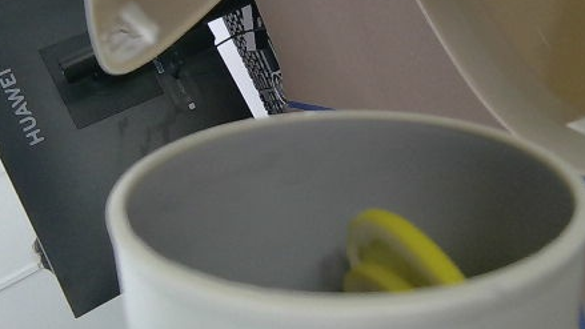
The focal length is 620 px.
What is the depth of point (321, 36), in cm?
62.1
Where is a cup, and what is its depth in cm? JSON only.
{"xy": [229, 220], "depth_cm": 14.4}
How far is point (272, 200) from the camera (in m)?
0.149
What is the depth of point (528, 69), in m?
0.193
